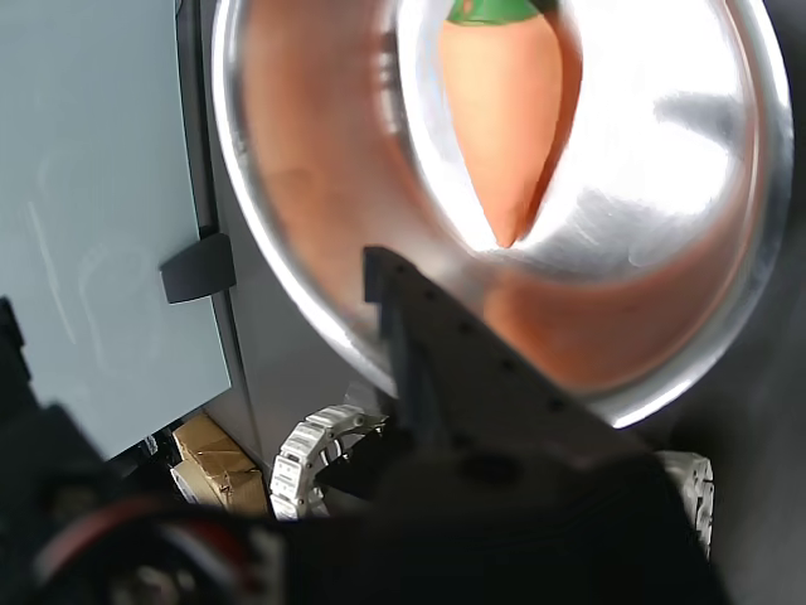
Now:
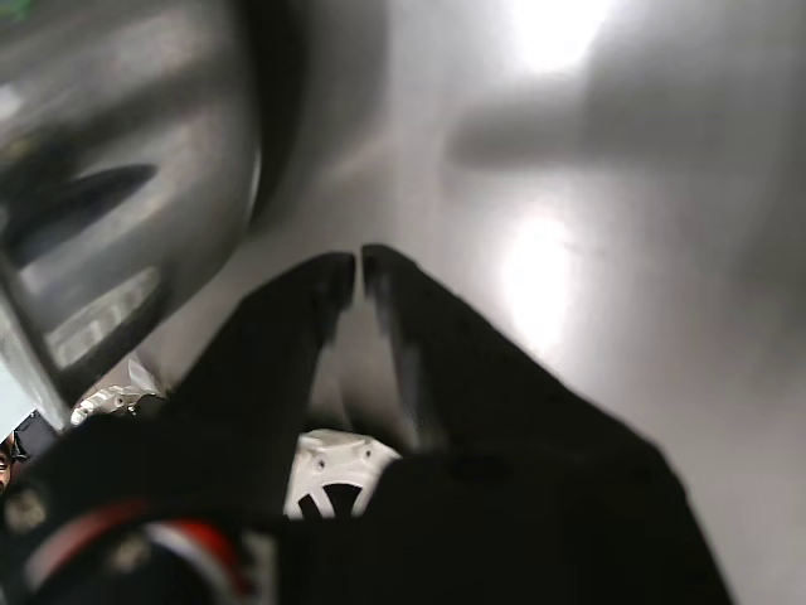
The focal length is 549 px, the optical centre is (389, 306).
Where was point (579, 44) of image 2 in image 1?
out of view
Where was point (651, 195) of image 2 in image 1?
out of view
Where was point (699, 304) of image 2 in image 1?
out of view
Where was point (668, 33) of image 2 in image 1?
out of view
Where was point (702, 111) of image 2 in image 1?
out of view
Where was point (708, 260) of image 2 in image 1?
out of view
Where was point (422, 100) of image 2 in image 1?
out of view
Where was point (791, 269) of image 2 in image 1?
out of view
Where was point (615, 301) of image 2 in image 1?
out of view
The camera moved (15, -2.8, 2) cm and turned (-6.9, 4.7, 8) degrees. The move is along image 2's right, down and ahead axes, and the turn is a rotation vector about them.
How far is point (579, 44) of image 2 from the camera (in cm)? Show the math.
In image 1: out of view, so can't triangulate
Depth by eye ~ 9.8 cm
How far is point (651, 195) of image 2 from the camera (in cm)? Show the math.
In image 1: out of view, so can't triangulate
Depth by eye ~ 10.9 cm
